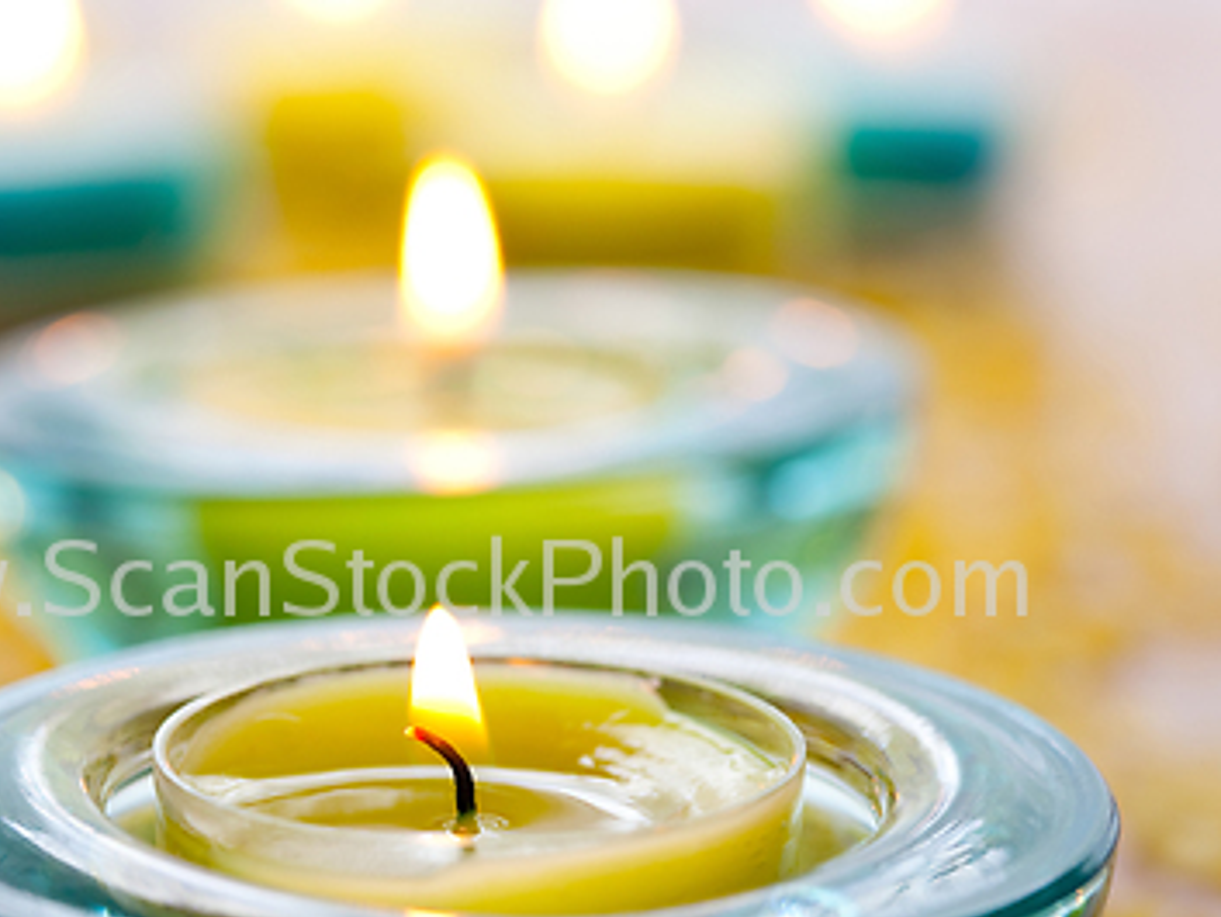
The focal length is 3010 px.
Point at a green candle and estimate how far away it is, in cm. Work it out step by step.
Location: (510, 818)
Opposite edges: (157, 776), (800, 790)
Size in the image = √((800 - 157)² + (790 - 776)²) = 643 px
Physical size ≈ 3.8 cm
Depth = focal length × physical size / size in the image = 3010 × 3.8 / 643 = 17.8 cm
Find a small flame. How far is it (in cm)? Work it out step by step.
Location: (451, 254)
Opposite edges: (444, 157), (454, 344)
Size in the image = √((454 - 444)² + (344 - 157)²) = 187 px
Physical size ≈ 1.7 cm
Depth = focal length × physical size / size in the image = 3010 × 1.7 / 187 = 27.4 cm
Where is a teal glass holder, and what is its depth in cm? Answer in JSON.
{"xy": [430, 451], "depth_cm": 23.9}
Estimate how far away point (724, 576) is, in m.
0.23
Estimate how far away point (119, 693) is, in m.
0.19
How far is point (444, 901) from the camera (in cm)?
16.5
